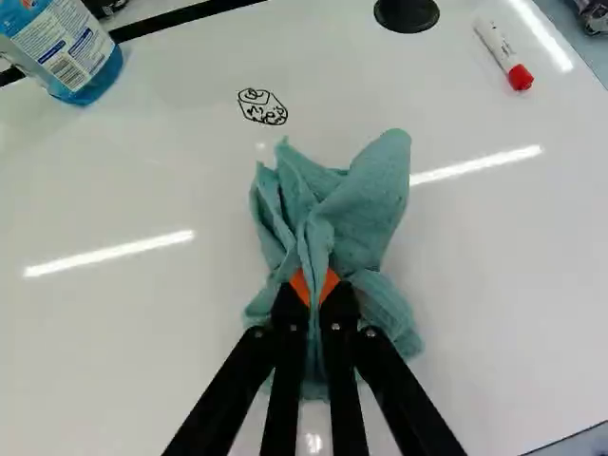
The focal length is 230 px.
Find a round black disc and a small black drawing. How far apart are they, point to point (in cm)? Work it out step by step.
Round black disc: pixel (407, 14), depth ≈ 30.4 cm
Small black drawing: pixel (263, 107), depth ≈ 28.0 cm
Difference in the image plane ≈ 24.2 cm
Depth difference = 30.4 − 28.0 = 2.4 cm
Total distance = √(difference in the image plane² + depth difference²) = √(24.2² + 2.4²) = 24.3 cm
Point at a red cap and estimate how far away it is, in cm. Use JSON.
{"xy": [520, 78], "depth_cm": 25.2}
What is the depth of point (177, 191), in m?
0.257
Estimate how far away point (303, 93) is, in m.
0.282
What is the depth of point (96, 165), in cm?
27.4
